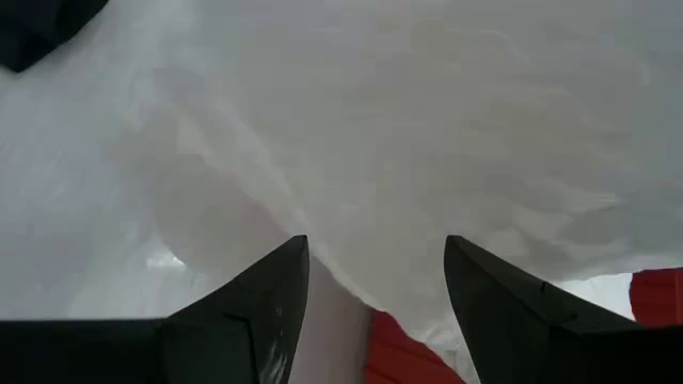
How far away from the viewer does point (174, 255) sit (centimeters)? Around 28.6 centimeters
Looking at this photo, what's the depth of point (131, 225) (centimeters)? Around 26.9 centimeters
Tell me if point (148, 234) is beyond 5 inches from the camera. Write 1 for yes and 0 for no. 1
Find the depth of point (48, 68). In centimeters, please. Around 24.6 centimeters
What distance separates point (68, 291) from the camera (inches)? Around 9.4 inches
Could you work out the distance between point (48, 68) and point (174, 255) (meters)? Around 0.163 meters
